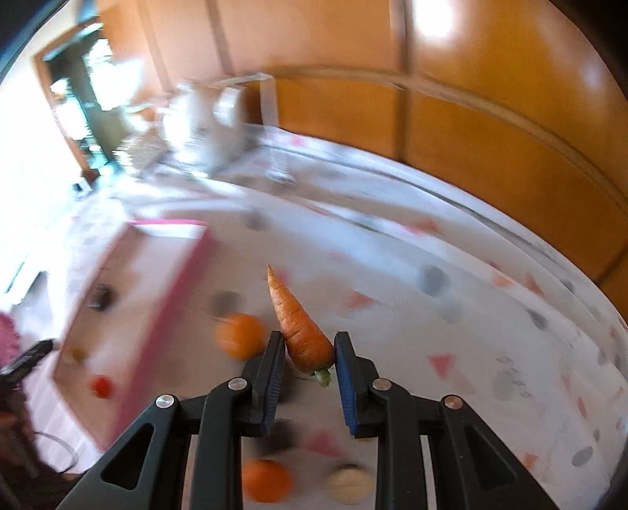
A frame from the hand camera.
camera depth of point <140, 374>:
18.8 cm
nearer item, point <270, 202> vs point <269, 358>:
Point <269, 358>
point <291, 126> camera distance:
40.2 cm
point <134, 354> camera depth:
21.6 cm
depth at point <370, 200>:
30.3 cm
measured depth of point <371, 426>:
6.3 cm
